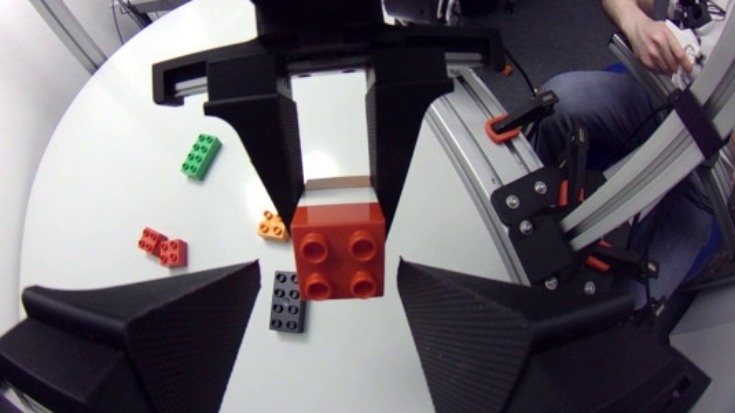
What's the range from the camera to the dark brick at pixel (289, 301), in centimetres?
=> Approximately 29.5 cm.
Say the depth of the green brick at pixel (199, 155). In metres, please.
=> Somewhere near 0.371 m.
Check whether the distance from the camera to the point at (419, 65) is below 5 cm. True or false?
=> False.
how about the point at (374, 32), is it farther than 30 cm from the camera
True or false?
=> False.
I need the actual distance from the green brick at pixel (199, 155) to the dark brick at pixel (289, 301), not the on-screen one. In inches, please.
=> Straight line: 9.1 in.
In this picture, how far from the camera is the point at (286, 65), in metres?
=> About 0.117 m.
